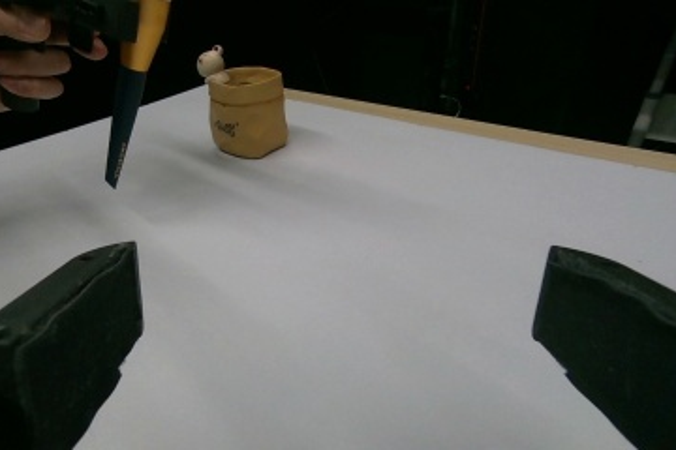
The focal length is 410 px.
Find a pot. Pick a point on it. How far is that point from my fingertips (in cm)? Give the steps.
Where the fingertips would meet: pixel (328, 248), depth ≈ 11.2 cm
Pot: pixel (248, 111), depth ≈ 40.3 cm
Forward = object depth - fingertip depth = 40.3 - 11.2 = 29.1 cm
Right of the fingertips ≈ -5.5 cm
Down from the fingertips ≈ -11.9 cm
Total distance = sqrt(forward^2 + right^2 + down^2) = sqrt(29.1^2 + (-5.5)^2 + (-11.9)^2) = 31.9 cm
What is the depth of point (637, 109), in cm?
133.4
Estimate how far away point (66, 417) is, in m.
0.065
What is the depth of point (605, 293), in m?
0.070
